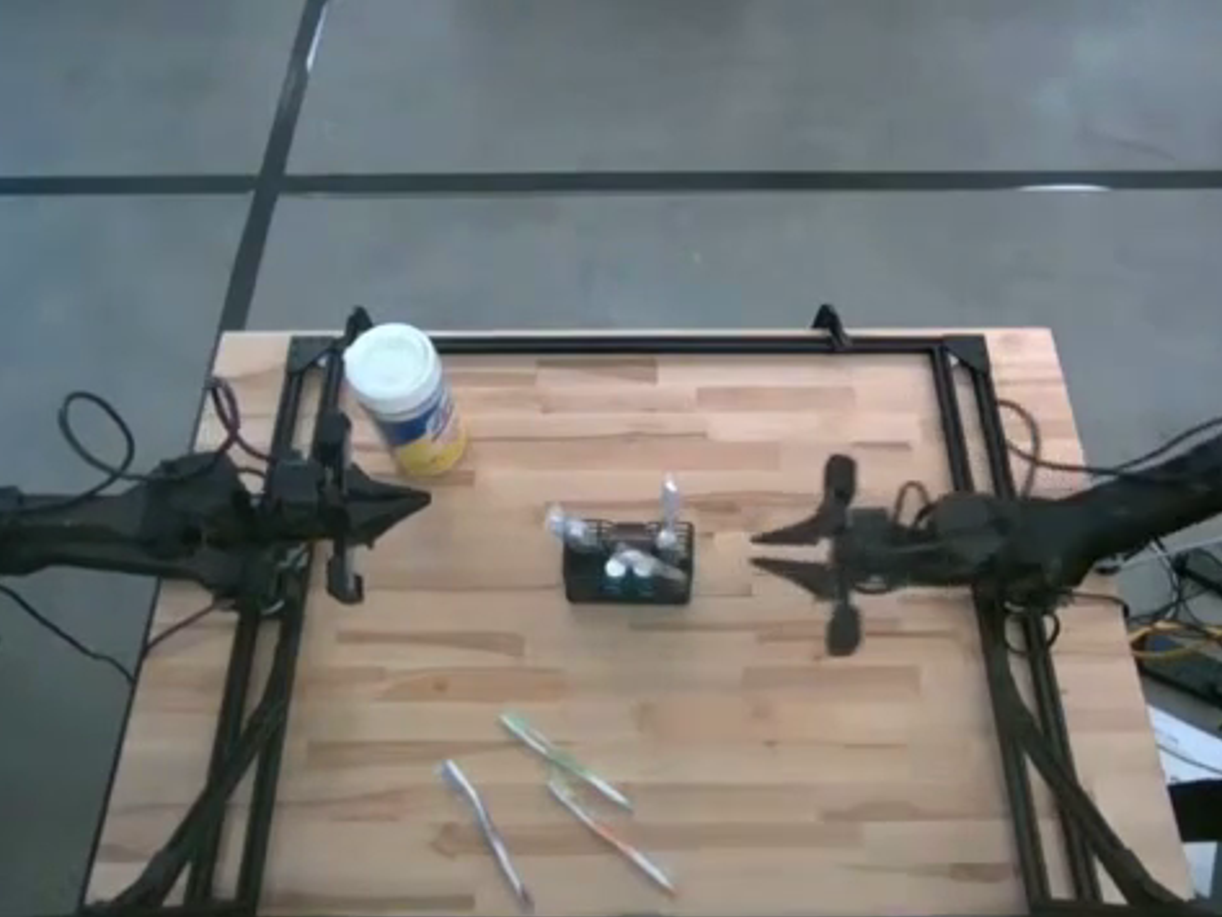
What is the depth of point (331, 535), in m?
0.792
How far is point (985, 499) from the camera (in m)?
0.706
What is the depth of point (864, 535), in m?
0.722
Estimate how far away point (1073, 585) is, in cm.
89.5
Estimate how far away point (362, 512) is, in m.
0.785
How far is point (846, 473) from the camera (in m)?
0.794
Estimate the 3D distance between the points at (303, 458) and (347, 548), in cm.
10.3
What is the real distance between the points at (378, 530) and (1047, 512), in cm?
63.9
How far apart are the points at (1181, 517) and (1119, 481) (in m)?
0.115
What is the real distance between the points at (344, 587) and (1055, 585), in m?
0.726
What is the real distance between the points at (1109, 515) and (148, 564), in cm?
96.6
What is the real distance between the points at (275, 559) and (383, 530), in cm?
20.6
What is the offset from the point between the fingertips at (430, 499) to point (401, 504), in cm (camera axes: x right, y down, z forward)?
-2.5, 0.4, -1.4
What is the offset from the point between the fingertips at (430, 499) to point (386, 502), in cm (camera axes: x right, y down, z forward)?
-4.5, 0.3, 0.5
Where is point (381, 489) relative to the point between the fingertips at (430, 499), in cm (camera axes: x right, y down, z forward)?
-4.5, -1.1, -1.3
